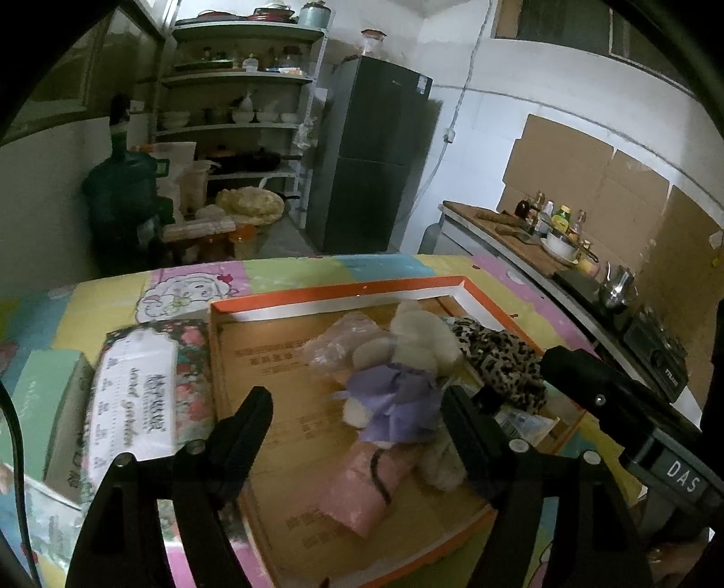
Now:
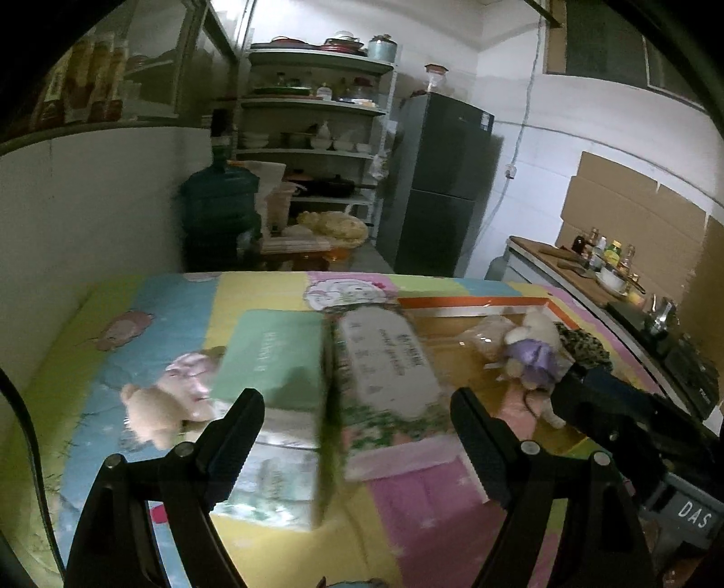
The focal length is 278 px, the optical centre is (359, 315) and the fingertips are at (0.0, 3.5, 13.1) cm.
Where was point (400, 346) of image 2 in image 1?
[143, 397]
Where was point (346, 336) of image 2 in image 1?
[100, 380]
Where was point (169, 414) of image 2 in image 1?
out of view
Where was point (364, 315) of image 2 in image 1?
[126, 347]
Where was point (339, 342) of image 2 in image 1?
[92, 388]
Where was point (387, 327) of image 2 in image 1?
[142, 364]
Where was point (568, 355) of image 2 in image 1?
[474, 374]
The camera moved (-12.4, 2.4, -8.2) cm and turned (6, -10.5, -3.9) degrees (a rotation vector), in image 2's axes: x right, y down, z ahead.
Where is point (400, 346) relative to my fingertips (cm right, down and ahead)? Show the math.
Same point in image 1: (143, 397)
Lens distortion: too large to triangulate
Depth ≈ 20.3 cm
Right of the camera = (x - centre x) × depth / focal length = (400 - 359) × 20.3 / 278 = 3.0 cm
Down from the camera = (y - centre y) × depth / focal length = (346 - 315) × 20.3 / 278 = 2.3 cm
From the fingertips = (right, down, depth) - fingertips = (3.0, 2.3, 20.3) - (0.0, 3.5, 13.1) = (3.0, -1.2, 7.2) cm
If I closed now, would that point be between the fingertips? no
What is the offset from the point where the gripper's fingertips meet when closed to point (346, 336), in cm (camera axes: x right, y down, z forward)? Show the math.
Same point in image 1: (100, 380)
Lens distortion: too large to triangulate
Depth ≈ 20.9 cm
Right of the camera = (x - centre x) × depth / focal length = (346 - 359) × 20.9 / 278 = -1.0 cm
Down from the camera = (y - centre y) × depth / focal length = (336 - 315) × 20.9 / 278 = 1.6 cm
From the fingertips = (right, down, depth) - fingertips = (-1.0, 1.6, 20.9) - (0.0, 3.5, 13.1) = (-1.0, -1.9, 7.8) cm
If I closed now, would that point be between the fingertips? no
